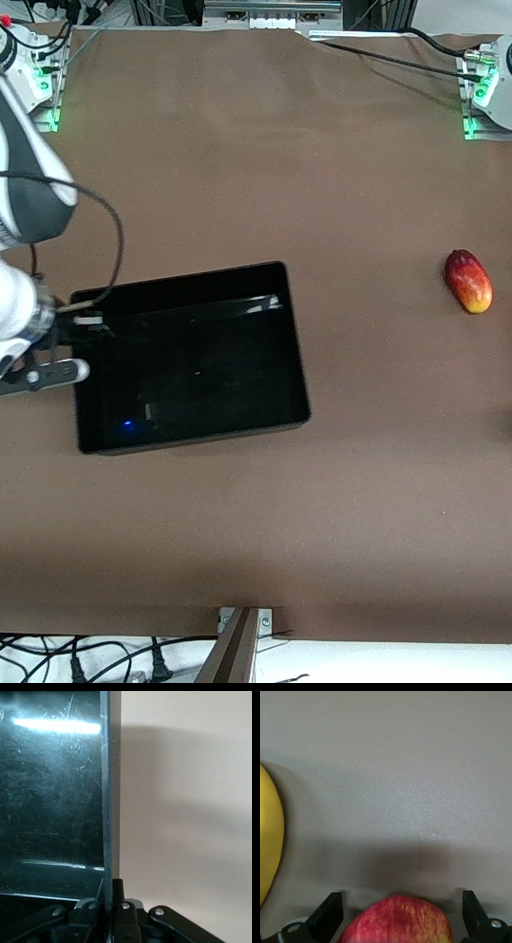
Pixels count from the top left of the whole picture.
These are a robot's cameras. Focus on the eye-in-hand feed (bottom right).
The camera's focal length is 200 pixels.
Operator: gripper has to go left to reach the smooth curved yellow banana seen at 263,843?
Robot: Yes
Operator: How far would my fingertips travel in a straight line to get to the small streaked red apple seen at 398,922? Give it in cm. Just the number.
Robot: 5.2
